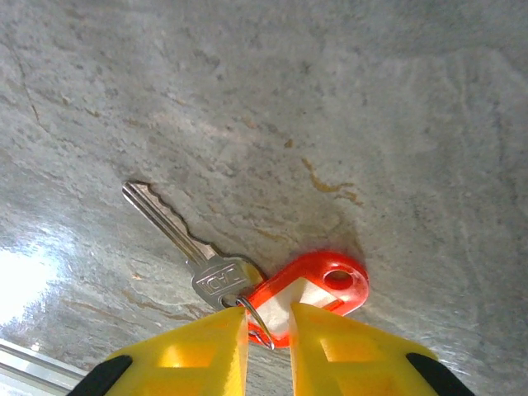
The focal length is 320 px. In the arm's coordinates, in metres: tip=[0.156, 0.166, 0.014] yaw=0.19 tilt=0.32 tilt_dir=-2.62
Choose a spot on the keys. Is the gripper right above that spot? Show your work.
Keys: at (318, 285)
Going straight down, the gripper lands at: (271, 313)
Offset right in the image ≈ 0.013 m
Offset up in the image ≈ 0.015 m
Image right, in the arm's axes = (cos(yaw), sin(yaw)) = (cos(0.19), sin(0.19)) = (0.982, 0.189)
Image up, in the arm's axes = (-sin(yaw), cos(yaw)) = (-0.189, 0.982)
Move = offset right × image right + offset up × image up = 0.013 × (0.982, 0.189) + 0.015 × (-0.189, 0.982) = (0.010, 0.017) m
Target = tip + move = (0.156, 0.166) + (0.010, 0.017) = (0.166, 0.183) m
Length of the move = √(0.010² + 0.017²) = 0.01972 m
Lined up (within 0.02 m)? 0.01972 < 0.02, so yes
